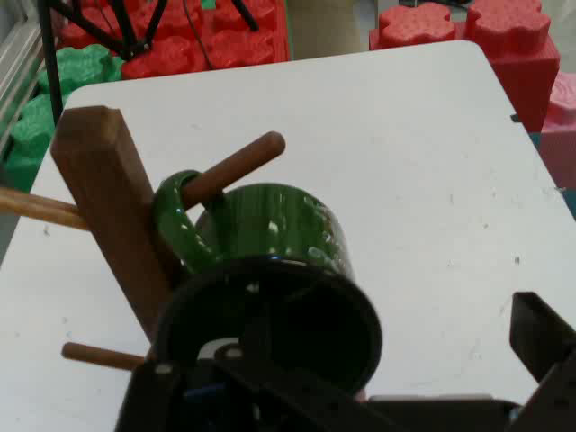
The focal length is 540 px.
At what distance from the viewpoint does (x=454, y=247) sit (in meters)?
0.536

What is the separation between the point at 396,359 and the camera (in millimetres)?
462

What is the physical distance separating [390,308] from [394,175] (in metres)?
0.178

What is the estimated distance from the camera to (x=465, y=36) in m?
0.953

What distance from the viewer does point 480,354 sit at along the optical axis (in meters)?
0.457

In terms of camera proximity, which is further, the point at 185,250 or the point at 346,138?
the point at 346,138

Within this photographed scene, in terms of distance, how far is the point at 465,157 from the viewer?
2.043ft

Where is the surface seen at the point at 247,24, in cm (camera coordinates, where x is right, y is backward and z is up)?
(-7.6, -103.1, 36.0)

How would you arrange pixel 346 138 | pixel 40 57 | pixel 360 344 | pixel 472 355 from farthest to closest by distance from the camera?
1. pixel 40 57
2. pixel 346 138
3. pixel 472 355
4. pixel 360 344

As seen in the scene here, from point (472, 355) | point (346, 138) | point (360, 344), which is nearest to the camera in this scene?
point (360, 344)

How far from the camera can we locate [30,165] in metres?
0.861

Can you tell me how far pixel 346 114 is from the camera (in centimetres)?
70.0

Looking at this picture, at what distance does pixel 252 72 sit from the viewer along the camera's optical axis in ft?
2.596

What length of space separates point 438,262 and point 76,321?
13.80 inches

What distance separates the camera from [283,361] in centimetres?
26.1

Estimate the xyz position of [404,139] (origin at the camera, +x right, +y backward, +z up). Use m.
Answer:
(0.140, -0.656, 0.092)

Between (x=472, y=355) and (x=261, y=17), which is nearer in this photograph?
(x=472, y=355)

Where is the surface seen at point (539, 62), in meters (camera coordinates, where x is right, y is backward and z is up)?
(0.408, -0.894, 0.249)

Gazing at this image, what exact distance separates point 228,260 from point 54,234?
1.532 feet

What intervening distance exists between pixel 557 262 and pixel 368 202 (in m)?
0.190

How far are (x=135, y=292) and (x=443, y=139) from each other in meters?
0.498

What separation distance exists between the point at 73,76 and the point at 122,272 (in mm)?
860

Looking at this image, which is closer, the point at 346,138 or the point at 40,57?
the point at 346,138
